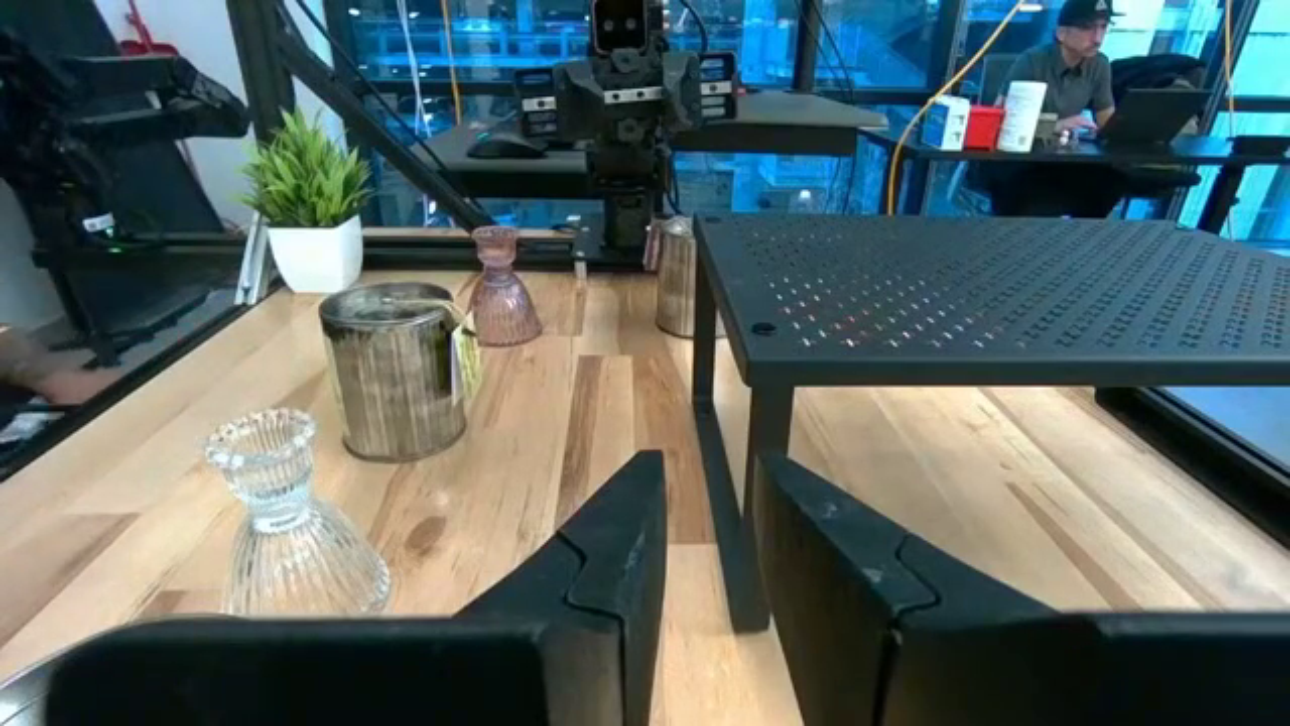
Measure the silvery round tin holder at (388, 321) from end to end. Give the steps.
True size ≈ 11.0 cm
Opposite edges: (383, 285), (411, 458)
Apparent size = √((411 − 383)² + (458 − 285)²) = 175 px
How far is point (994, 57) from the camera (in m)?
2.76
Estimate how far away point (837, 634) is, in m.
0.07
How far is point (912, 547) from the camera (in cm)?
7.0
